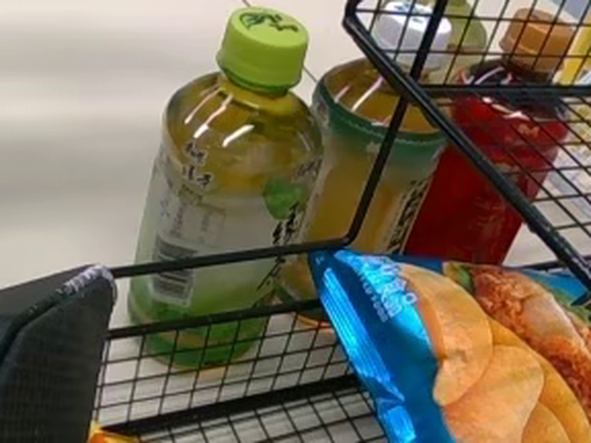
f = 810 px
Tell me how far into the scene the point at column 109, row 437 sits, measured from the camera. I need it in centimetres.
25.1cm
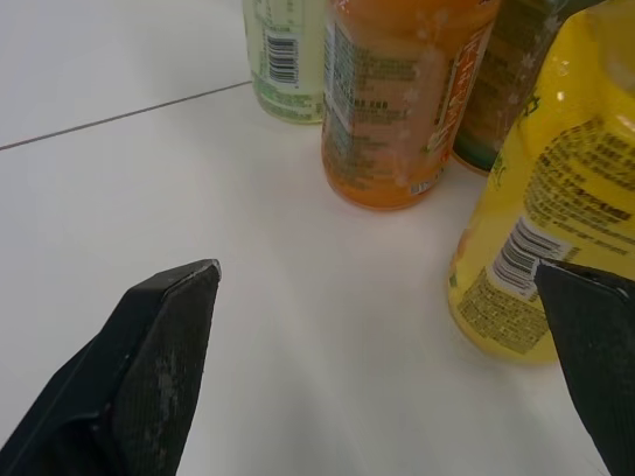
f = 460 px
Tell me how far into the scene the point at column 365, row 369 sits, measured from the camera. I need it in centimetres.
17.5cm
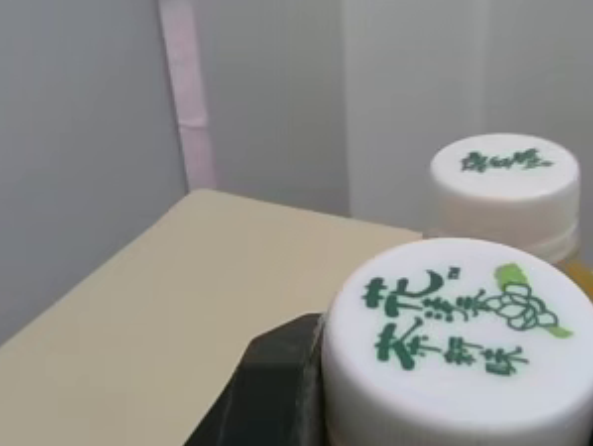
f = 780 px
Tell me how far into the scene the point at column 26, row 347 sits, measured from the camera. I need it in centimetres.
59.8cm
